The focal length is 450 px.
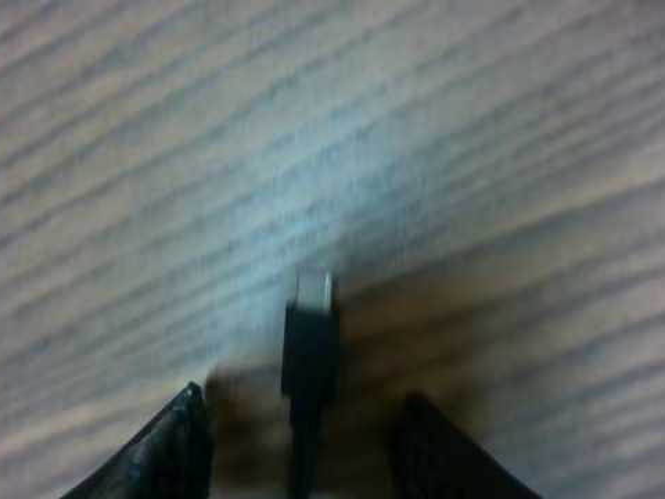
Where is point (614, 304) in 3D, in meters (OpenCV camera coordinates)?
(0.061, 0.012, 0.099)

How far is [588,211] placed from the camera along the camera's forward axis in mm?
101

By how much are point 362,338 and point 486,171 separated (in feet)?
0.154

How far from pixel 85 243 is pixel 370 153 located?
0.072 m

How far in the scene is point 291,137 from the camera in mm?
105

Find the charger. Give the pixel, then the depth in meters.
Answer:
(311, 340), 0.096 meters

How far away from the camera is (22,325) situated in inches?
4.22

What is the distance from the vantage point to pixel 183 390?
3.93 inches

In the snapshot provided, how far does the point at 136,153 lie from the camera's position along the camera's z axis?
0.353 feet

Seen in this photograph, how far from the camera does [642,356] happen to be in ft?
0.323

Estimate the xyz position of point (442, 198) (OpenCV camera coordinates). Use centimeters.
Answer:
(2.5, -1.1, 10.3)

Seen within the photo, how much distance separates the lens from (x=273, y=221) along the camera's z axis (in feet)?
0.343

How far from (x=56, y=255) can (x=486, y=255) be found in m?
0.103

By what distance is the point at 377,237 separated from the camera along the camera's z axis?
0.103m

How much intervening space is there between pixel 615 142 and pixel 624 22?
2.7 centimetres
